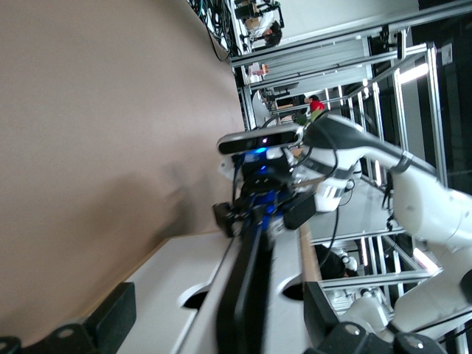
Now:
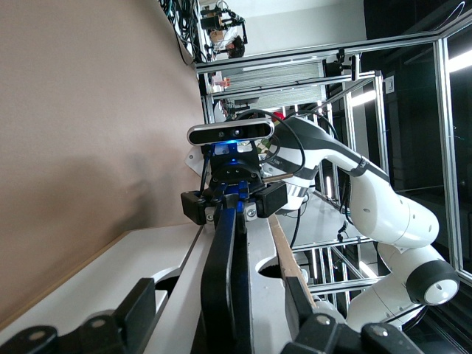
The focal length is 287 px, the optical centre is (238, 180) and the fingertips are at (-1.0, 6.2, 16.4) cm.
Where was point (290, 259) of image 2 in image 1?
[315, 274]
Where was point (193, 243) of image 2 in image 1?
[225, 254]
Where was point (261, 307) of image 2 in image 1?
[277, 336]
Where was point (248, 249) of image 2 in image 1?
[274, 266]
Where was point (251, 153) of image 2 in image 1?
[280, 159]
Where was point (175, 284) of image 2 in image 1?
[203, 301]
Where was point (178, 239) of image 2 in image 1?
[211, 250]
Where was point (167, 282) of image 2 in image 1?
[196, 298]
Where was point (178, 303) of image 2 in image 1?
[204, 324]
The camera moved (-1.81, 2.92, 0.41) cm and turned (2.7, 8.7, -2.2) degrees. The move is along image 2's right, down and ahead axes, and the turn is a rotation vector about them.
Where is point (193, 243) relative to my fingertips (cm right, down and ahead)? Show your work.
Same point in image 1: (225, 254)
Lens distortion: small
Without the rotation = (225, 254) rotated by (-2.7, -8.7, 2.2) degrees = (177, 269)
Parallax in y = 269 - 243 = 26 px
Pixels from centre = 269 - 180 = 89 px
Depth = (focal length × move down - pixels from centre × move ahead) / parallax = (287 × 2.92 - 89 × 0.41) / 26 = (838.04 - 36.49) / 26 = 801.55 / 26 = 30.8 cm
Right of the camera = (x - centre x) × depth / focal length = (193 - 238) × 30.8 / 287 = -4.8 cm
Down from the camera = (y - centre y) × depth / focal length = (243 - 180) × 30.8 / 287 = 6.8 cm
From the fingertips = (right, down, depth) - fingertips = (-4.8, 6.8, 30.8) - (-1.0, 6.2, 16.4) = (-3.8, 0.6, 14.4) cm
If I closed now, would that point be between the fingertips? no
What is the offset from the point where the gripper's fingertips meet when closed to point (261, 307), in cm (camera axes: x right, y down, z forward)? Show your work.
Same point in image 1: (277, 336)
Lens distortion: small
Without the rotation = (277, 336) rotated by (-2.7, -8.7, 2.2) degrees = (227, 353)
Parallax in y = 353 - 307 = 46 px
Pixels from centre = 353 - 180 = 173 px
Depth = (focal length × move down - pixels from centre × move ahead) / parallax = (287 × 2.92 - 173 × 0.41) / 46 = (838.04 - 70.93) / 46 = 767.11 / 46 = 16.7 cm
Right of the camera = (x - centre x) × depth / focal length = (261 - 238) × 16.7 / 287 = 1.3 cm
Down from the camera = (y - centre y) × depth / focal length = (307 - 180) × 16.7 / 287 = 7.4 cm
From the fingertips = (right, down, depth) - fingertips = (1.3, 7.4, 16.7) - (-1.0, 6.2, 16.4) = (2.3, 1.2, 0.3) cm
If I closed now, would that point be between the fingertips? maybe
